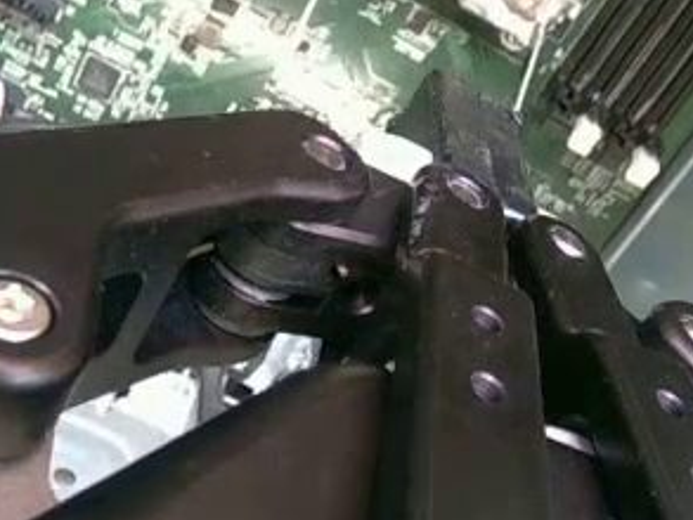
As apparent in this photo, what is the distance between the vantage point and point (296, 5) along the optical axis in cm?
26.8

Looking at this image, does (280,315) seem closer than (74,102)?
Yes

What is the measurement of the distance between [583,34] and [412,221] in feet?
0.568

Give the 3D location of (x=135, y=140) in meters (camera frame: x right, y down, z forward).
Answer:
(-0.022, -0.013, 0.098)

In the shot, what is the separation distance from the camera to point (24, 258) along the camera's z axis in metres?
0.076

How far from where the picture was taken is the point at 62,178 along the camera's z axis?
0.285ft

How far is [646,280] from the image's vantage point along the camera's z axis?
10.78 inches

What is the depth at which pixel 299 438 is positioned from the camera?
0.078m

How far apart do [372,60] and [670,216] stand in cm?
10.1

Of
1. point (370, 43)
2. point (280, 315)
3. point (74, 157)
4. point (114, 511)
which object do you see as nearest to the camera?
point (114, 511)

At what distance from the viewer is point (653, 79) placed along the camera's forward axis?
0.268 metres

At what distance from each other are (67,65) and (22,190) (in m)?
0.214

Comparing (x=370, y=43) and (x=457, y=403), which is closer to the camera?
(x=457, y=403)

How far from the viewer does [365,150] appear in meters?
0.132

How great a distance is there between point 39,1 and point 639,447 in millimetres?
238

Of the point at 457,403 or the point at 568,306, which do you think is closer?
the point at 457,403

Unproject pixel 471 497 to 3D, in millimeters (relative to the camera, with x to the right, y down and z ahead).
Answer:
(9, 17, 70)

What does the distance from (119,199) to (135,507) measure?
0.032m

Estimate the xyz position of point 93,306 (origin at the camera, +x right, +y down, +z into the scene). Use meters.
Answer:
(-0.020, 0.004, 0.076)

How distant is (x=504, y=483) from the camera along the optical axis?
73 mm

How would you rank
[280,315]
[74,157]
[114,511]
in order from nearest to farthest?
[114,511], [74,157], [280,315]

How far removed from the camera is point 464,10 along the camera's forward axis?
264 millimetres
